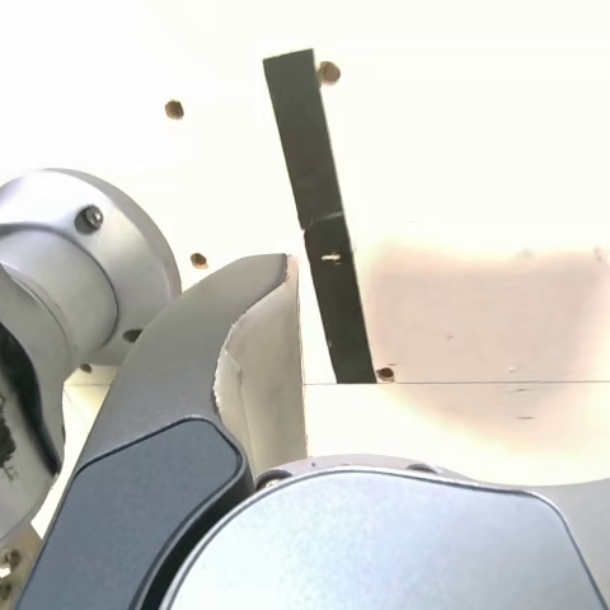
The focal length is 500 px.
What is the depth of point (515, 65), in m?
0.163
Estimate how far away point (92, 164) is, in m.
0.220
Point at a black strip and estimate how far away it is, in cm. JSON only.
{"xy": [289, 73], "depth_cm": 18.1}
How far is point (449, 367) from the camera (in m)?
0.228
